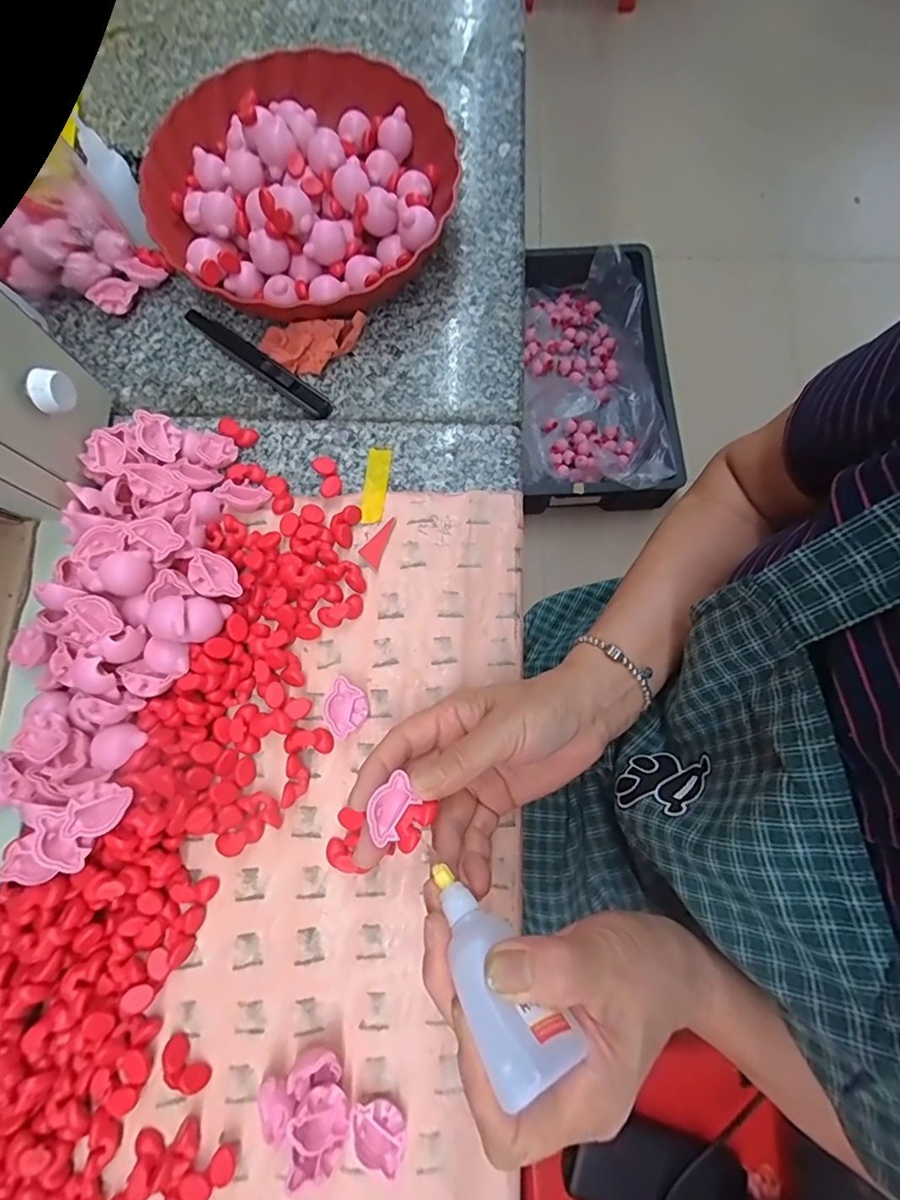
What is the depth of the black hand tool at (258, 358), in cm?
41.2
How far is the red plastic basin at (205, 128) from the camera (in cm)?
41.9
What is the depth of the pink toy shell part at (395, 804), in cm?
27.8
